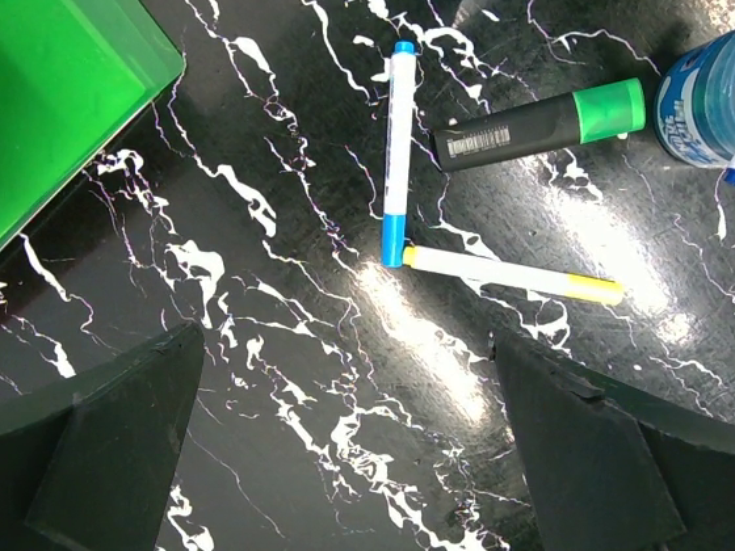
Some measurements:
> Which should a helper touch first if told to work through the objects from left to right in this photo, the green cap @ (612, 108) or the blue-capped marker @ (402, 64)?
the blue-capped marker
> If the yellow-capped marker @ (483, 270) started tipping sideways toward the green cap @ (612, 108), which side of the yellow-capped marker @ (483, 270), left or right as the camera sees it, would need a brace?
right
